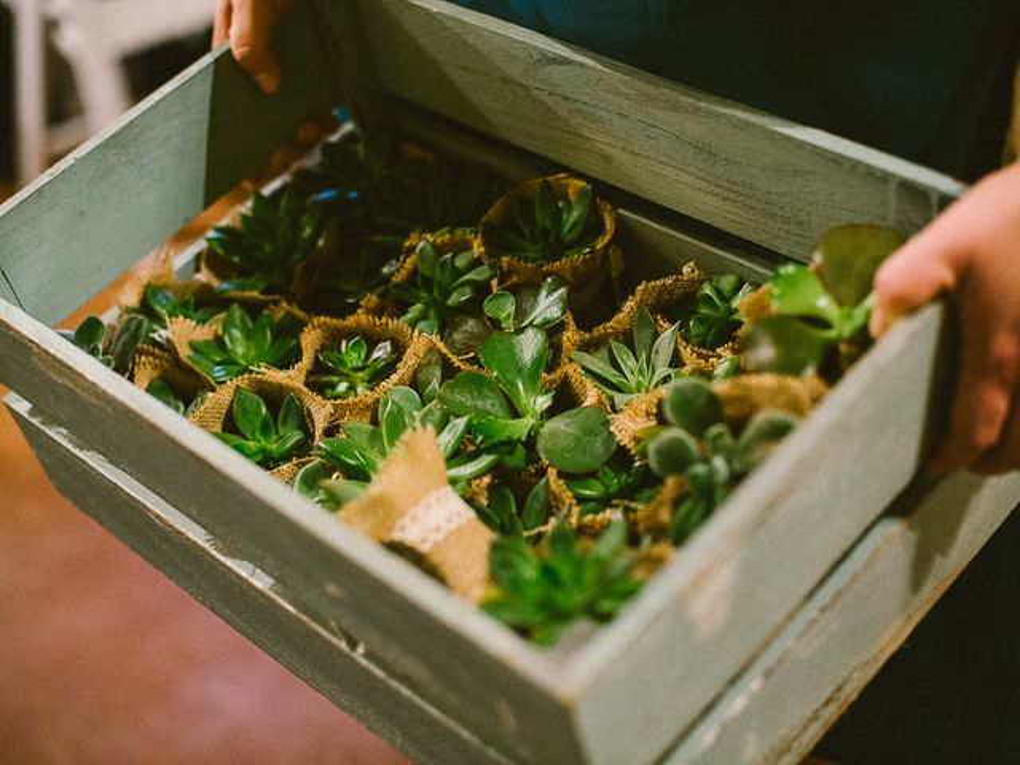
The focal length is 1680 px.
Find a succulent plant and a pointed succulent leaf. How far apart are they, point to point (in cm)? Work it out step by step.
Succulent plant: at (708, 450), depth ~ 71.5 cm
Pointed succulent leaf: at (517, 365), depth ~ 83.7 cm
Offset in the image plane ~ 8.9 cm
Depth offset = 83.7 - 71.5 = 12.2 cm
Total distance = sqrt(offset in the image plane**2 + depth offset**2) = sqrt(8.9**2 + 12.2**2) = 15.1 cm
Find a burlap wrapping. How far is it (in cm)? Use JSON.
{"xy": [424, 517], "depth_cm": 71.9}
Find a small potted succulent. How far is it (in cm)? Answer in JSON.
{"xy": [550, 235], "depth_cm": 92.2}
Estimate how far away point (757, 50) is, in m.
0.835
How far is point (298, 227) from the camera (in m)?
0.991
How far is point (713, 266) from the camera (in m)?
0.894
